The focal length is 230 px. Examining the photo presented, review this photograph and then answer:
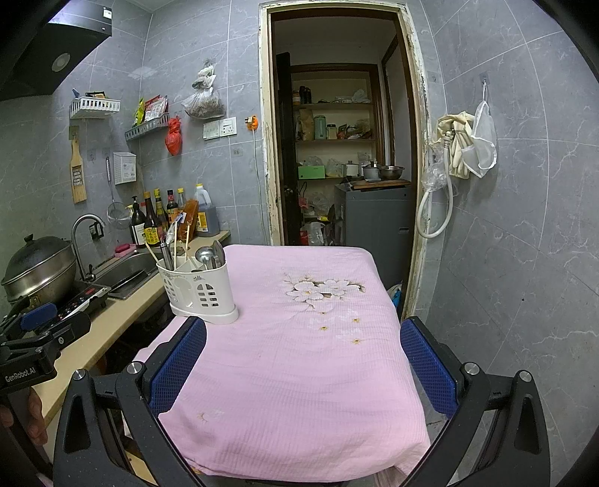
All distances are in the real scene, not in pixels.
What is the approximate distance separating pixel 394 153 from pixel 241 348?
199.8cm

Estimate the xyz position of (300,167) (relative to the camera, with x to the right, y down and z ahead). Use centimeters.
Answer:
(-0.7, -79.2, 204.1)

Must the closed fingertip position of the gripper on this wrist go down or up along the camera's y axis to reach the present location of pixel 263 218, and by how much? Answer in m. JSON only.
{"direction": "up", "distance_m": 0.197}

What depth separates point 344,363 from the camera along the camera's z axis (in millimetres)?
331

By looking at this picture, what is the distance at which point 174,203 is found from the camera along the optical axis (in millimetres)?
1028

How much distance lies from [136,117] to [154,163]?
293 millimetres

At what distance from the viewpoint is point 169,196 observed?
100.8cm

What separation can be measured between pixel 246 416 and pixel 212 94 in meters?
1.11

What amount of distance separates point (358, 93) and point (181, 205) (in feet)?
6.31

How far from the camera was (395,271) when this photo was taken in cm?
149.5

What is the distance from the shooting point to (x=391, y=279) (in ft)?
4.97

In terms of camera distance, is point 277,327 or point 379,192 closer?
point 277,327

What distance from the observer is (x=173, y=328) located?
1.410 ft

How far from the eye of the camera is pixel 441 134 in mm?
717

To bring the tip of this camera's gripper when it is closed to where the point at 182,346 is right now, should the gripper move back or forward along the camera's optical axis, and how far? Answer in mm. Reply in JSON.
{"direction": "back", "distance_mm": 47}

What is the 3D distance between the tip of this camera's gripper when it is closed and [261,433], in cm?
20.9

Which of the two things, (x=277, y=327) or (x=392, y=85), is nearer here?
(x=277, y=327)

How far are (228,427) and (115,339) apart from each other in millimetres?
382

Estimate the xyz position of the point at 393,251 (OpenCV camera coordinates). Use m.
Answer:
(0.616, -0.009, 1.443)

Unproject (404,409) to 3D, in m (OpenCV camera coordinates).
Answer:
(0.139, 0.210, 0.233)

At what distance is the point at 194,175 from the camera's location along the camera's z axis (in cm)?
100.8

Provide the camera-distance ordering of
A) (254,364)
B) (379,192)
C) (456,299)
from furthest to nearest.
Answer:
(379,192)
(456,299)
(254,364)

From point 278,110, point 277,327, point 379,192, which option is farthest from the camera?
point 379,192

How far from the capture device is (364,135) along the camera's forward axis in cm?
200.1

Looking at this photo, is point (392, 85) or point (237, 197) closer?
point (237, 197)

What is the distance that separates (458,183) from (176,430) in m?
1.14

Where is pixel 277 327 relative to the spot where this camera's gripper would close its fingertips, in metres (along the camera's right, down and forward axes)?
(-0.046, 0.110, 0.300)
